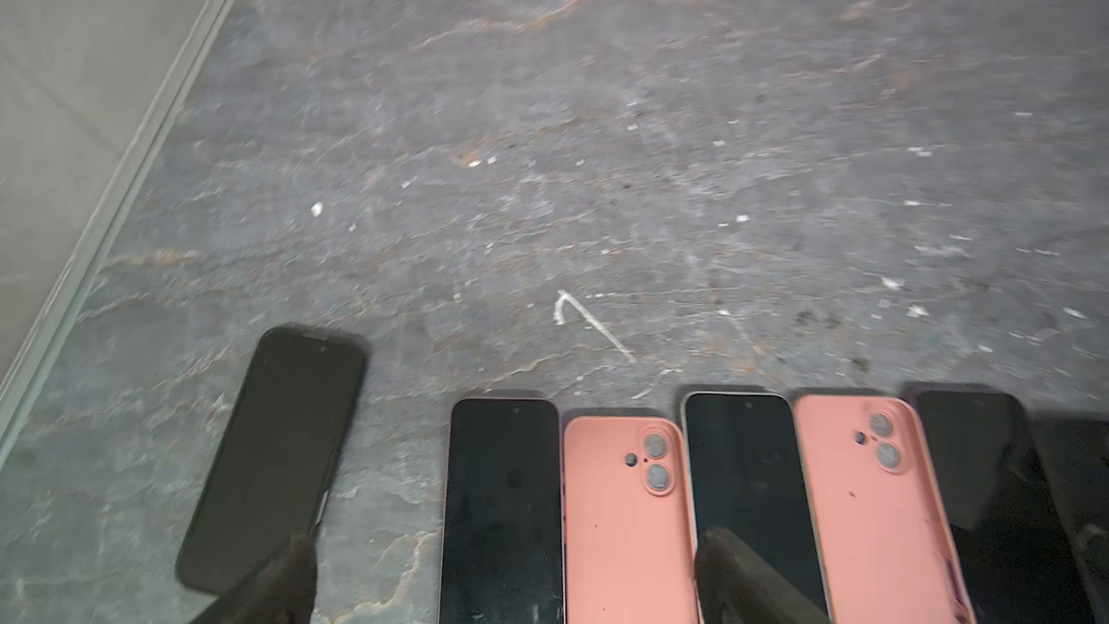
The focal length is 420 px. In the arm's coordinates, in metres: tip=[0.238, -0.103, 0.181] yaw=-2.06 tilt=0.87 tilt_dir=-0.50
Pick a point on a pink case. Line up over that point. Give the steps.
Pink case: at (889, 560)
Going straight down, the gripper lands at: (500, 534)
Offset right in the picture ≈ 0.227 m
Offset up in the picture ≈ -0.015 m
Picture right, in the arm's axes = (cos(yaw), sin(yaw)) = (cos(-2.06), sin(-2.06)) = (-0.470, -0.883)
Picture up, in the arm's axes = (-sin(yaw), cos(yaw)) = (0.883, -0.470)
Move = offset right × picture right + offset up × picture up = 0.227 × (-0.470, -0.883) + (-0.015) × (0.883, -0.470) = (-0.120, -0.193) m
Goal = tip + move = (0.238, -0.103) + (-0.120, -0.193) = (0.118, -0.296) m
Distance to move = √((-0.120)² + (-0.193)²) = 0.227 m
Lined up already (within 0.02 m)? 0.227 ≥ 0.02, so no
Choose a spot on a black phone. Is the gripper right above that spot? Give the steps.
Black phone: at (739, 427)
Going straight down, the gripper lands at: (500, 534)
Offset right in the picture ≈ 0.151 m
Offset up in the picture ≈ 0.057 m
Picture right, in the arm's axes = (cos(yaw), sin(yaw)) = (cos(-2.06), sin(-2.06)) = (-0.470, -0.883)
Picture up, in the arm's axes = (-sin(yaw), cos(yaw)) = (0.883, -0.470)
Move = offset right × picture right + offset up × picture up = 0.151 × (-0.470, -0.883) + 0.057 × (0.883, -0.470) = (-0.021, -0.160) m
Goal = tip + move = (0.238, -0.103) + (-0.021, -0.160) = (0.217, -0.263) m
Distance to move = √((-0.021)² + (-0.160)²) = 0.161 m
Lined up (within 0.02 m)? 0.161 ≥ 0.02, so no
